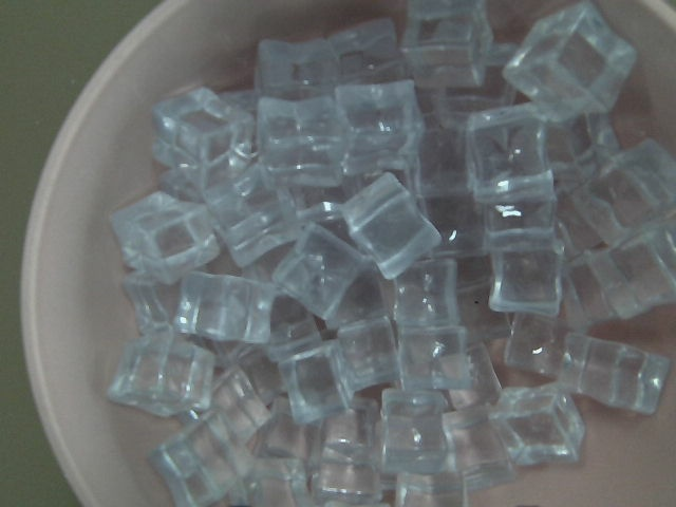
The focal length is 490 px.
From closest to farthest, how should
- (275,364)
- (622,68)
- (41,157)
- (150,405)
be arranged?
(622,68) → (150,405) → (275,364) → (41,157)

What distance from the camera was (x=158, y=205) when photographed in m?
0.157

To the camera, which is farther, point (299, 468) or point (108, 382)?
point (299, 468)

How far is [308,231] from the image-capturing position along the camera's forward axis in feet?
0.531

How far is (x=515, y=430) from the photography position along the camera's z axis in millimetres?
174

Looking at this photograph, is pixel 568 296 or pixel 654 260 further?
pixel 568 296

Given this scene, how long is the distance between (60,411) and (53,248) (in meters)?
0.044

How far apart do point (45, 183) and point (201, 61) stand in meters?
0.056

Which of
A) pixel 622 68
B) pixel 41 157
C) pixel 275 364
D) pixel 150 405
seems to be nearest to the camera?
pixel 622 68

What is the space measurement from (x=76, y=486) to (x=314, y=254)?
9.5 centimetres

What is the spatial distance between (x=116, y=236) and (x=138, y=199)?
14 millimetres

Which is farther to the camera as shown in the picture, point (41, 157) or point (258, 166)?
point (41, 157)

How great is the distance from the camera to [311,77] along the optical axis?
154 millimetres

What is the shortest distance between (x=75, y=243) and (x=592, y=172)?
0.526ft

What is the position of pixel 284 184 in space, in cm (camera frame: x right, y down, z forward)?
(-1.8, -2.2, 15.7)

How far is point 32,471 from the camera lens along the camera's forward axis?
23.3 centimetres

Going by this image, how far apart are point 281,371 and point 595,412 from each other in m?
0.112

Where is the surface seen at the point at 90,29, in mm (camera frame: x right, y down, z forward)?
(-111, -99, 217)

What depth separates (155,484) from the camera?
6.10 inches

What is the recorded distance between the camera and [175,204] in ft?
0.515

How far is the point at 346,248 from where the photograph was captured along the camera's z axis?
6.43 inches

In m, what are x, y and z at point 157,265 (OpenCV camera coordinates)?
(-0.058, 0.004, 0.156)

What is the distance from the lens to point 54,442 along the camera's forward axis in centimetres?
13.1
